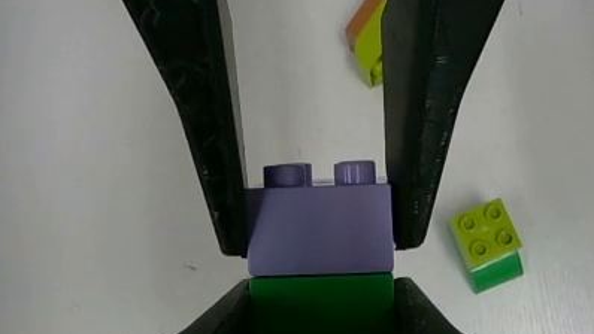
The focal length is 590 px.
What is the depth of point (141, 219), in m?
0.402
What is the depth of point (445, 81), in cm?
11.1
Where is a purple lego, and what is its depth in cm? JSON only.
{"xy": [311, 230], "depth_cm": 12.7}
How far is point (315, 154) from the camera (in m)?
0.397
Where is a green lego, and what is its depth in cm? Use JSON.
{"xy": [484, 233], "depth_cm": 34.1}
